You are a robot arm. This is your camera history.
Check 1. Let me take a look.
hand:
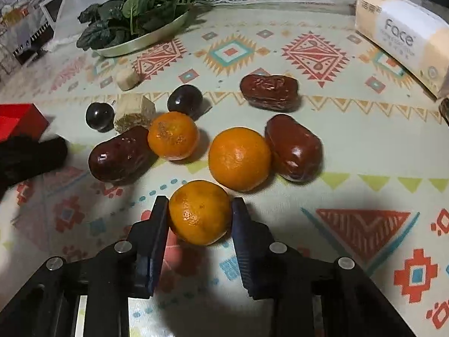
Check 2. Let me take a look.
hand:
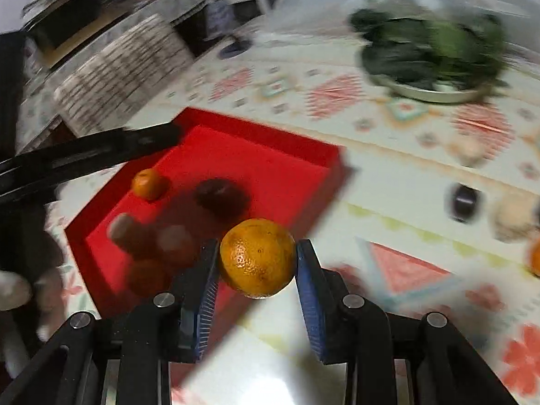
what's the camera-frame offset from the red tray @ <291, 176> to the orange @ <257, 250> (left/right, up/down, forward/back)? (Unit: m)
0.033 left, 0.027 down, 0.158 back
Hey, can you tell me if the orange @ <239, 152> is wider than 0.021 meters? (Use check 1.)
Yes.
